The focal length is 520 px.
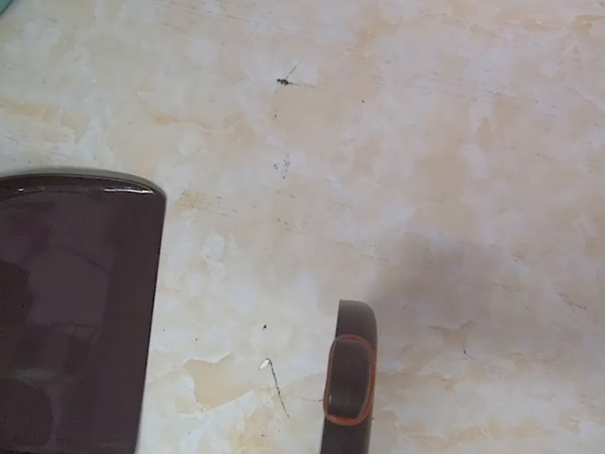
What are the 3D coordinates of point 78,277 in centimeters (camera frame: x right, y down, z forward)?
(-14.0, 3.1, 33.6)

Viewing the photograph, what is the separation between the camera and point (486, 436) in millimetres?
289

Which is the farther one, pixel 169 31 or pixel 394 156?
pixel 169 31

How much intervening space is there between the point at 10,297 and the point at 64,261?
1.50 inches

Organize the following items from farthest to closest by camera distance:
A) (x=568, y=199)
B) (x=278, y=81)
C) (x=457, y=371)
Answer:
(x=278, y=81), (x=568, y=199), (x=457, y=371)

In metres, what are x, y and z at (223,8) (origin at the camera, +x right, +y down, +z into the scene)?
(-0.054, -0.143, 0.391)

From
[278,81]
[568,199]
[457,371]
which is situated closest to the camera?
[457,371]

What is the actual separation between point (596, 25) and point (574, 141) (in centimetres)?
8.6

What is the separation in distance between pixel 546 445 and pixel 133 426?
0.802ft

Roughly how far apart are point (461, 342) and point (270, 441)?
0.13 meters

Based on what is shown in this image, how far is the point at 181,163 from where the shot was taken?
357mm

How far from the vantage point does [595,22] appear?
365mm

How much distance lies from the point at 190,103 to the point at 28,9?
0.459ft

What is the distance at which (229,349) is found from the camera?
31.8 centimetres

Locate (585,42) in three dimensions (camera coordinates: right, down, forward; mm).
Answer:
(198, -118, 361)

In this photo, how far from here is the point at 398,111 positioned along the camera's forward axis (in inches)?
14.02

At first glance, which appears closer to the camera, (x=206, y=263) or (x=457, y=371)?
(x=457, y=371)

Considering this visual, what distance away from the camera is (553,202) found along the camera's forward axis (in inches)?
12.92

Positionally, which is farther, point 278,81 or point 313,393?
point 278,81

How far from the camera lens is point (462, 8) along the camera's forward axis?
1.234 ft

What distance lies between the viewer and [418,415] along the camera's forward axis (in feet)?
0.97

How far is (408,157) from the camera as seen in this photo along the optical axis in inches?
13.61

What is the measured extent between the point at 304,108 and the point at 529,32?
0.17m
